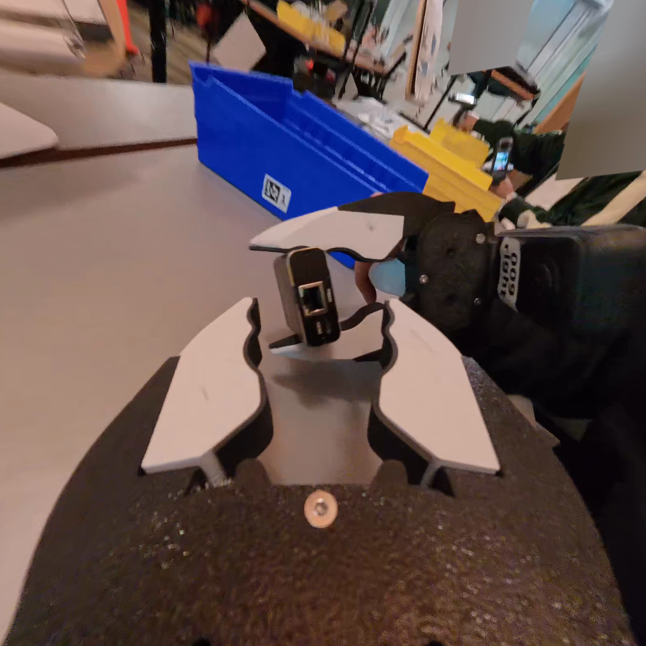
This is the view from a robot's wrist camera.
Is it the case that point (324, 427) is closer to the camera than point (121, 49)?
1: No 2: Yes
2
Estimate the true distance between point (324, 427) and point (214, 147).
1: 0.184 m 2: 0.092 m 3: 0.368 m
3
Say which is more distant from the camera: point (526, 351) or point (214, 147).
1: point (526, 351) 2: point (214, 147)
2
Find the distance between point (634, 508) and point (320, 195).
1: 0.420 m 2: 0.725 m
1
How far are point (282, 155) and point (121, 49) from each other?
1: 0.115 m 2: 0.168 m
2
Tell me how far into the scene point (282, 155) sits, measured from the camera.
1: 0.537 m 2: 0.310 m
2
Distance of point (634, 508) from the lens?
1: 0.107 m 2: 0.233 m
2
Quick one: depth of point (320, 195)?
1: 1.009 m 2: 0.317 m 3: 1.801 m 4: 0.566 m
2
